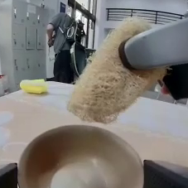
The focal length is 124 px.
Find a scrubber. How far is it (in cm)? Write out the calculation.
Pixel: (108, 84)
Opposite edges: (95, 51), (138, 97)
Span in pixels = √((138 − 95)² + (97 − 51)²) = 63 px
Physical span ≈ 4.9 cm
Depth = focal length × physical span ÷ span in pixels = 124 × 4.9 ÷ 63 = 9.6 cm
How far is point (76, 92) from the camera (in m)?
0.099
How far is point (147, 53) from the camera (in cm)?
7.2
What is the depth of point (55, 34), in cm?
143.8
